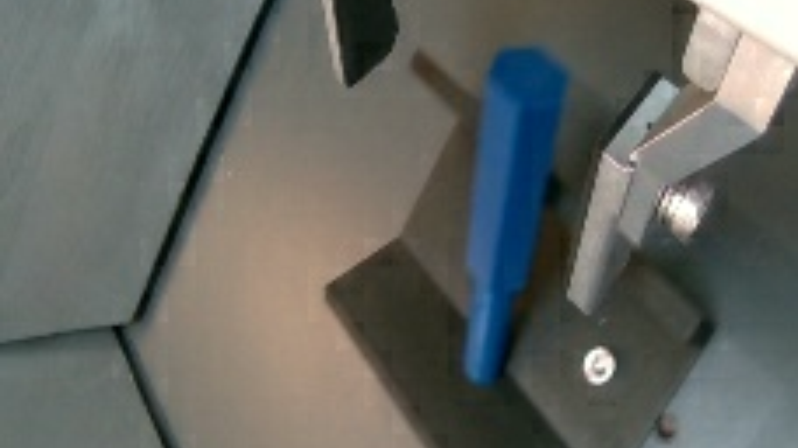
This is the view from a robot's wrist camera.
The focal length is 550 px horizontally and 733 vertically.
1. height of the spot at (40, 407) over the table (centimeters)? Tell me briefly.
Its height is 4.2 cm.
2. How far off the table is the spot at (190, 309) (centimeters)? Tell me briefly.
It's 0.0 cm up.
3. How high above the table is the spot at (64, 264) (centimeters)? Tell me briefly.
It's 3.9 cm up.
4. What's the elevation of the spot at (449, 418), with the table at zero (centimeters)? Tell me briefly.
It's 3.0 cm up.
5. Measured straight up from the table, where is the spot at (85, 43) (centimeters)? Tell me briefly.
It's 5.9 cm up.
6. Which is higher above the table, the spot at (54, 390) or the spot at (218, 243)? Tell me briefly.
It's the spot at (54, 390).
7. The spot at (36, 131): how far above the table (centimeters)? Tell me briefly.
Its height is 6.5 cm.
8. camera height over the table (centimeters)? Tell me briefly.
It's 20.9 cm up.
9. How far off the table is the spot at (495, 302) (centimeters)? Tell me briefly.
It's 4.1 cm up.
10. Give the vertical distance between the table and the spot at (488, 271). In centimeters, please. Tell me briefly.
Its height is 5.5 cm.
